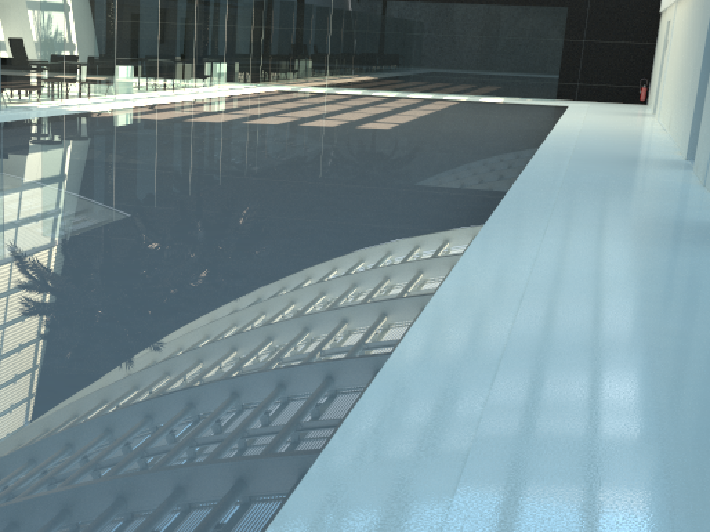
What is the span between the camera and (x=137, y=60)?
29.1 m

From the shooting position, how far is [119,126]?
67.8 feet

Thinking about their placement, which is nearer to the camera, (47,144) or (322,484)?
(322,484)

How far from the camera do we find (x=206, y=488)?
4208mm

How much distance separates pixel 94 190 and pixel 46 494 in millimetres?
8513

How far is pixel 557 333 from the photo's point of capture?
6.89m

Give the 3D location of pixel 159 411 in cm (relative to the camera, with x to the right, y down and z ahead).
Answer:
(-83, 61, 508)

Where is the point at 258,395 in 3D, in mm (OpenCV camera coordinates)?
(-428, 578, 5413)

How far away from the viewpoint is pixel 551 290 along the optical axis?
8.15 metres

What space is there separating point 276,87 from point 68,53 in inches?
572

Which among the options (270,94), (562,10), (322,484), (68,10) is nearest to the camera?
(322,484)

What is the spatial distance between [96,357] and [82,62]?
21.1 metres

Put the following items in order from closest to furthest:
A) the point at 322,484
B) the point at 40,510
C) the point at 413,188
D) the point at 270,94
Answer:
the point at 40,510, the point at 322,484, the point at 413,188, the point at 270,94

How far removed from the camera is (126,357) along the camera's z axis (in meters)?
5.92

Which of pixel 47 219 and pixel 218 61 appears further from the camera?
pixel 218 61

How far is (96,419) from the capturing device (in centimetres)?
490

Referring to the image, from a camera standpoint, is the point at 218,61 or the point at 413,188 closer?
the point at 413,188

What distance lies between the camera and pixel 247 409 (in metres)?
5.19

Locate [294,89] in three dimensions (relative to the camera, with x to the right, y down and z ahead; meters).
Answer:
(-1.93, -5.42, 39.05)

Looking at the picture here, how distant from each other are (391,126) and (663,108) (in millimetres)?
7928

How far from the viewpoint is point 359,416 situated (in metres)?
5.20

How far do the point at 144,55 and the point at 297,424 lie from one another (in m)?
25.6

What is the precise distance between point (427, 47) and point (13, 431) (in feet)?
116
